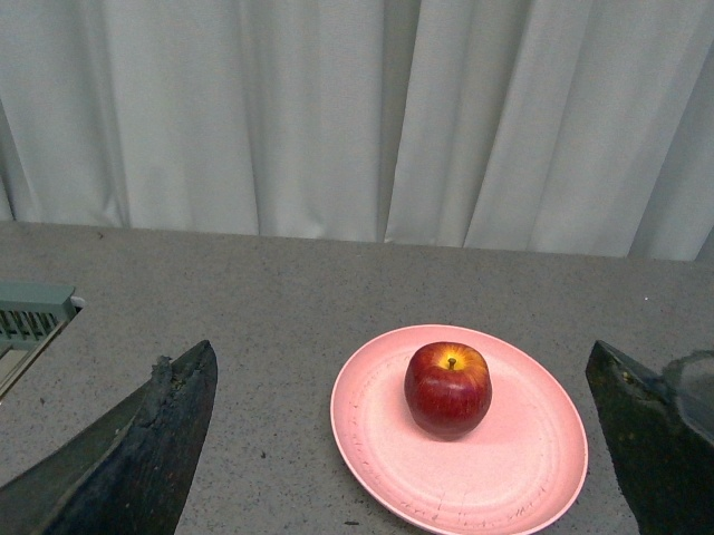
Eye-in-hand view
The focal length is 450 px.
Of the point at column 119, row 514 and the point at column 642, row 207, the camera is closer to the point at column 119, row 514.
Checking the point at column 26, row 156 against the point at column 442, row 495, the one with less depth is the point at column 442, row 495.
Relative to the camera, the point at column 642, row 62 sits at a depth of 55.4 centimetres.
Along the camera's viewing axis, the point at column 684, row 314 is 59.1 centimetres out.
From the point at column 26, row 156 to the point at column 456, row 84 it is 62.2 centimetres.
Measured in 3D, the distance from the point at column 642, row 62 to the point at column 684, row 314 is 33.2 centimetres.
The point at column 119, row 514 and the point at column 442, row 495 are 33.8 centimetres apart.
